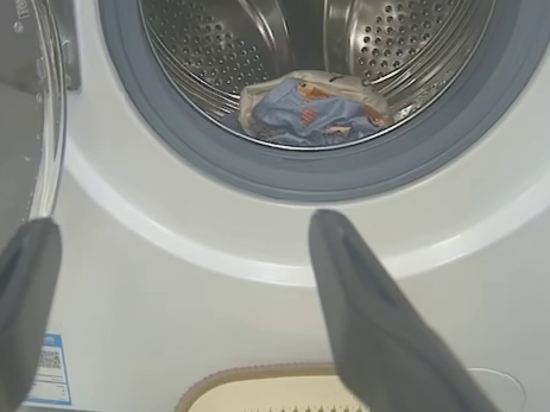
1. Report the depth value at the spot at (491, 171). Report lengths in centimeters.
The spot at (491, 171) sits about 50.1 cm away.
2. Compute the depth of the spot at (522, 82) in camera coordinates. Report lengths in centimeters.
Close to 46.0 cm.
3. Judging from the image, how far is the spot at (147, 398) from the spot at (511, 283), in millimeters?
Roughly 377 mm in a straight line.
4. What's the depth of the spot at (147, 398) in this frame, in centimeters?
It's 61.9 cm away.
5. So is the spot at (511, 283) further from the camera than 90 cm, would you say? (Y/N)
N.
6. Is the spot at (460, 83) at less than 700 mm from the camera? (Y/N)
Y.
